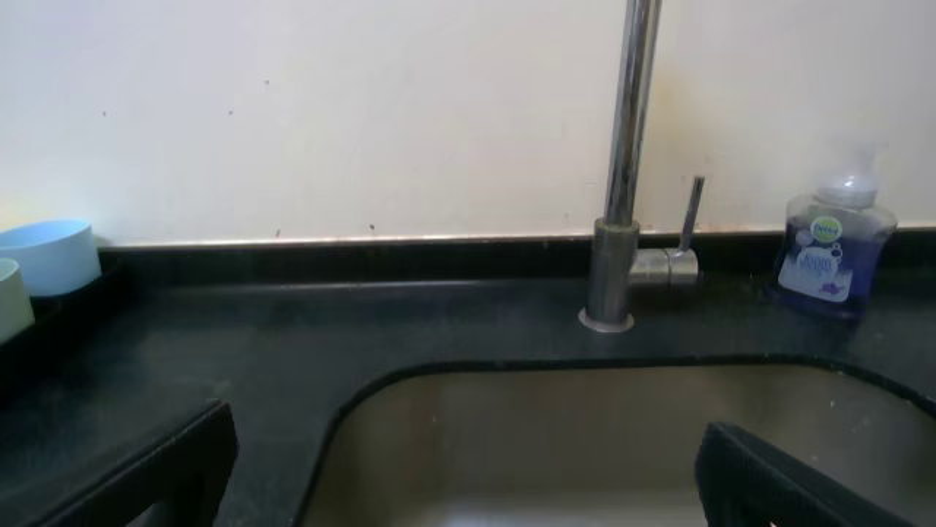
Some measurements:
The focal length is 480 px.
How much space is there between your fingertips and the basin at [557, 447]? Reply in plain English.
About 26.9 centimeters from the basin at [557, 447].
